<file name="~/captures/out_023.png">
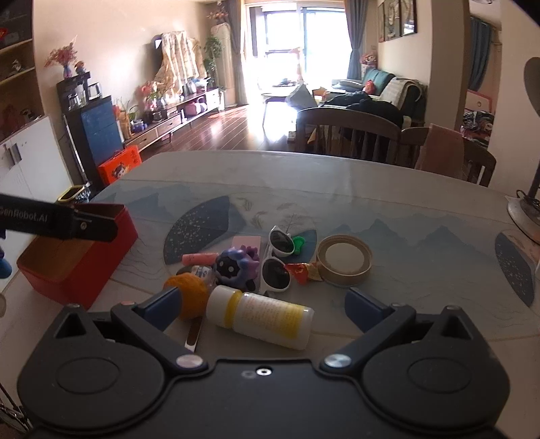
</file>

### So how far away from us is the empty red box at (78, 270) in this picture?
Looks like 0.9 ft.

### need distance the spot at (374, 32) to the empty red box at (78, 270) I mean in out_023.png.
Just about 16.2 ft.

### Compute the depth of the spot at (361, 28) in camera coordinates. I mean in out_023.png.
About 10.1 ft.

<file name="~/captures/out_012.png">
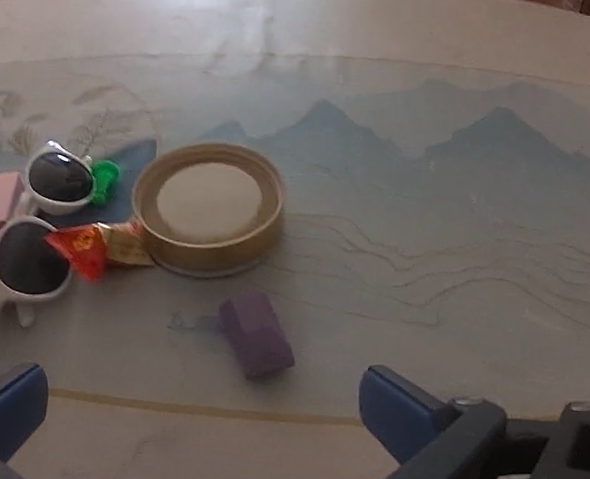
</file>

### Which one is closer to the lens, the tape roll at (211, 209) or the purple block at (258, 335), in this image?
The purple block is nearer the lens.

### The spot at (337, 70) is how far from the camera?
Roughly 1.3 ft.

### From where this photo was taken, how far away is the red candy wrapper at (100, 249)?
The depth is 0.8 ft.

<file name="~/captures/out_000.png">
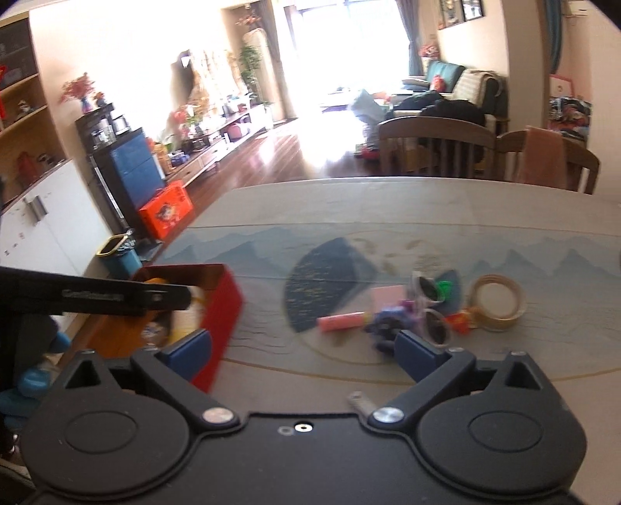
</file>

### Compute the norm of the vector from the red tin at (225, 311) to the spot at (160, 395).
They're about 1.0 ft apart.

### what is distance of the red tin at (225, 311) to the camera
About 1.2 ft from the camera.

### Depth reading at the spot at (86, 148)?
Roughly 5.6 ft from the viewpoint.

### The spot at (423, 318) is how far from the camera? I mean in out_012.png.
About 0.8 ft.

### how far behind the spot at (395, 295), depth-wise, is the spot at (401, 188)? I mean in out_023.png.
The spot at (401, 188) is 0.7 ft farther back.

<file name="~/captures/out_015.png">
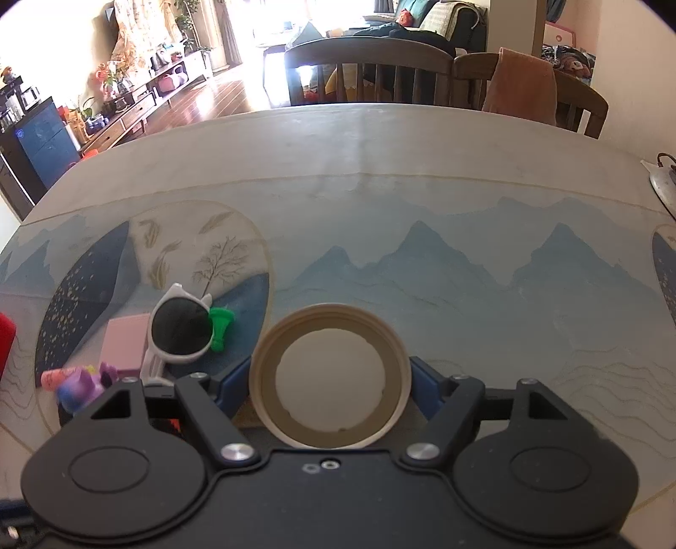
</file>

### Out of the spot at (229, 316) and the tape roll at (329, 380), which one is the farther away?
The spot at (229, 316) is deeper.

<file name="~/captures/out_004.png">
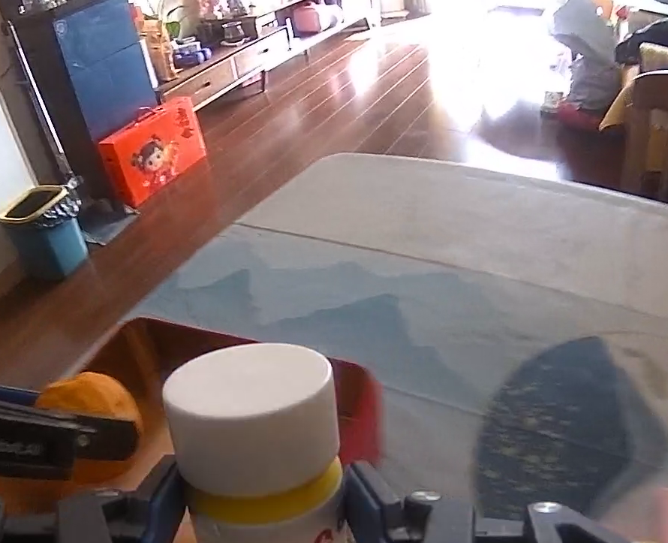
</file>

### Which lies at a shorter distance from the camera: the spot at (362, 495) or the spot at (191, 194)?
The spot at (362, 495).

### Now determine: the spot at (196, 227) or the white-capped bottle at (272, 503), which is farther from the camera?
I think the spot at (196, 227).

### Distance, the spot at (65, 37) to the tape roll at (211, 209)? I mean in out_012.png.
roughly 1.0 ft

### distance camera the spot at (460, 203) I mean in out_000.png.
Looks like 1.6 ft.

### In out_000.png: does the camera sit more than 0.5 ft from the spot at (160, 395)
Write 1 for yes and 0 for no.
0

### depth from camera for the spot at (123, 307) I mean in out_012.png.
Around 0.8 ft.

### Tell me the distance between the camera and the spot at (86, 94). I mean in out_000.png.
Approximately 5.0 ft.

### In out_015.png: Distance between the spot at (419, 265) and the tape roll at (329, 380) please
It comes to 0.4 ft.

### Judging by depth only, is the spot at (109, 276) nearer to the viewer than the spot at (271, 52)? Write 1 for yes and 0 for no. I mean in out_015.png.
1

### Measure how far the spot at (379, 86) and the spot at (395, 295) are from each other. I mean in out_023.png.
Around 9.5 ft, point to point.

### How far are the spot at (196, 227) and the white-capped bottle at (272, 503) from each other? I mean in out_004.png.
Approximately 6.7 ft.

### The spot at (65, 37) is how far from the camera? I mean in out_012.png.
1.4 ft or so.

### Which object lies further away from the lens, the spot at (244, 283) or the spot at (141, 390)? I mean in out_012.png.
That's the spot at (244, 283).

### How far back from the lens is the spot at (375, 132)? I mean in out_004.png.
8.6 ft.

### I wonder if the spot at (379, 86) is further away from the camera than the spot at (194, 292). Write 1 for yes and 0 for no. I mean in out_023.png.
1

